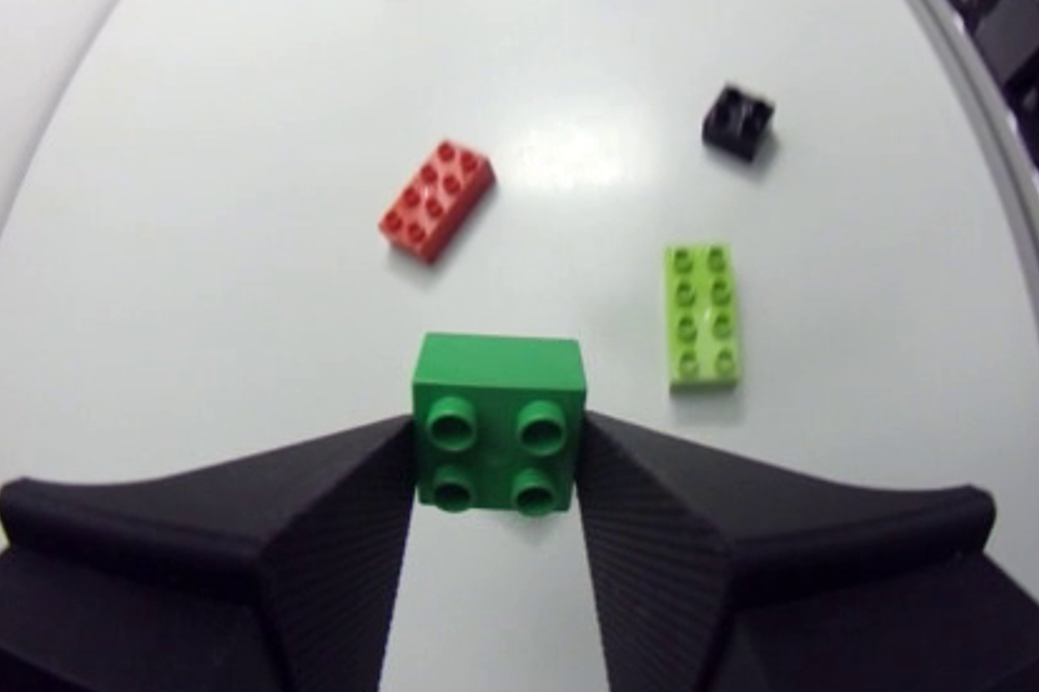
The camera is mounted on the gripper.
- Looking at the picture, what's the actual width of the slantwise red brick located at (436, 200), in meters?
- ~0.039 meters
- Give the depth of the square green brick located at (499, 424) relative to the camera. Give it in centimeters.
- ~10.1 centimeters
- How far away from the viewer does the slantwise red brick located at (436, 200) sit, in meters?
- ~0.293 meters
